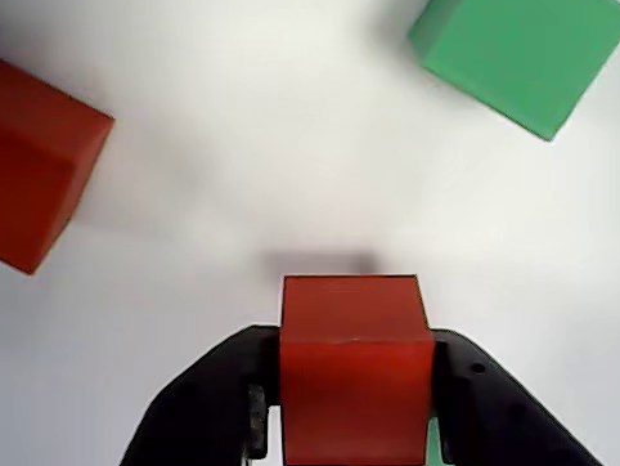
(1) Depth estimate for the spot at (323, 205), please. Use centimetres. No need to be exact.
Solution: 12 centimetres.
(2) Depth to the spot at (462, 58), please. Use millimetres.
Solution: 87 millimetres.
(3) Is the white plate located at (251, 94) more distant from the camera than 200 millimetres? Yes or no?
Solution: No.
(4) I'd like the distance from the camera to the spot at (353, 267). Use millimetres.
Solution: 119 millimetres.
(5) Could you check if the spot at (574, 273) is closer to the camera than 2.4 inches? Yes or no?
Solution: No.
